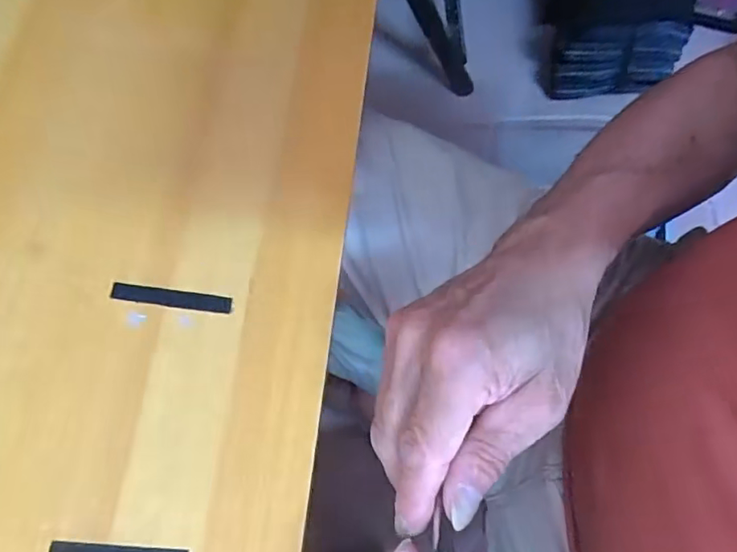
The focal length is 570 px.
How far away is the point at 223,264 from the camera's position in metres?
0.345

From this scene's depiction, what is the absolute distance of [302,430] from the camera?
30.8 cm

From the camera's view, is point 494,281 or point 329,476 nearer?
point 494,281

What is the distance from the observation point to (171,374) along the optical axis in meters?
0.316

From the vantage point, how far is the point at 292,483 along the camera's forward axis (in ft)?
0.983

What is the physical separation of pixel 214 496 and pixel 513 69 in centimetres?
103.4

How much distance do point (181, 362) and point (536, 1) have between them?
3.325ft

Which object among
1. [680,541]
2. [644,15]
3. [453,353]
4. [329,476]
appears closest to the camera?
[453,353]

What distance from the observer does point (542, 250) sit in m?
0.264

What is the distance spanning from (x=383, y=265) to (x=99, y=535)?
0.831 feet

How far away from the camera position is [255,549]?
28.7cm

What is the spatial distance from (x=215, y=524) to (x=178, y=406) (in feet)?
0.214

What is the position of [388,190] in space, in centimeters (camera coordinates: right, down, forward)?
(1.5, -6.2, 42.1)

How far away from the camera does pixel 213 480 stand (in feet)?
0.973

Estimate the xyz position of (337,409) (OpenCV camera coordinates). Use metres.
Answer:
(-0.039, 0.167, 0.696)

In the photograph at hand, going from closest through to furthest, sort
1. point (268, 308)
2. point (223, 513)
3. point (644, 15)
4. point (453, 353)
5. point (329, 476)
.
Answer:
1. point (453, 353)
2. point (223, 513)
3. point (268, 308)
4. point (329, 476)
5. point (644, 15)

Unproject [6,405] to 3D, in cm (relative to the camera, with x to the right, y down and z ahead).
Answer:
(-19.8, 7.1, 30.7)

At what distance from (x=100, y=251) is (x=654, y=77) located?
0.998m

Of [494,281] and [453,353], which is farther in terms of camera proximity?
[494,281]

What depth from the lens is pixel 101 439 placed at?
301mm

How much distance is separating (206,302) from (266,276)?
3.8 centimetres

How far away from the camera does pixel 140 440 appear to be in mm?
302

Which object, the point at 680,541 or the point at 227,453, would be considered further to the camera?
the point at 227,453
